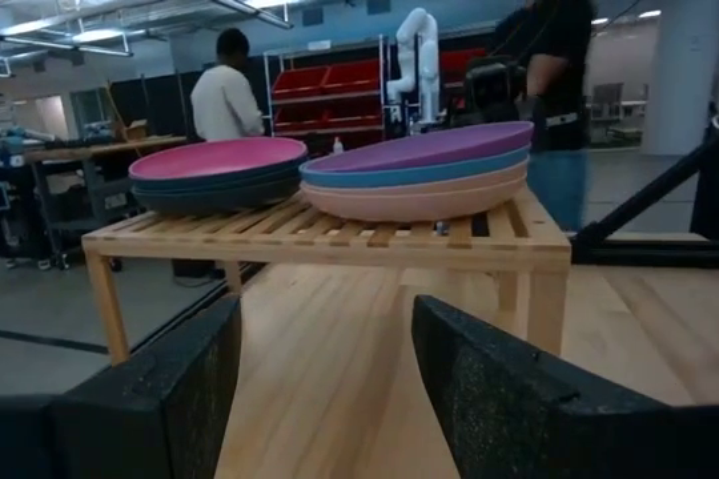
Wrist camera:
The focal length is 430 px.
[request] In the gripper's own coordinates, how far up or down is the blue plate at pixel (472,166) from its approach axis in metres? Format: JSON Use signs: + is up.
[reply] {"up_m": 0.002}
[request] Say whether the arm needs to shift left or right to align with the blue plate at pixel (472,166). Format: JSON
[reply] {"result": "right"}
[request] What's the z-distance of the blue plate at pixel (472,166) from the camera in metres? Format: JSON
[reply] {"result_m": 0.306}
